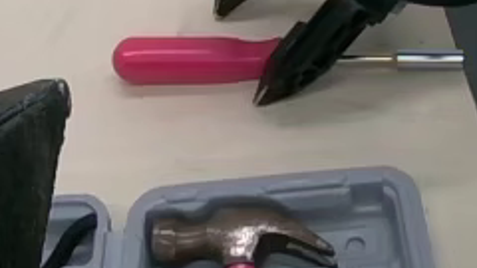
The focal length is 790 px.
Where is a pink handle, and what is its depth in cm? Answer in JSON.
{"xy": [144, 58], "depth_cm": 38.3}
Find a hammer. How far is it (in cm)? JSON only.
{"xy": [237, 237], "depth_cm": 30.7}
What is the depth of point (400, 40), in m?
0.39
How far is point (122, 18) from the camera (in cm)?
42.8
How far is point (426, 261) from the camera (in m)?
0.29
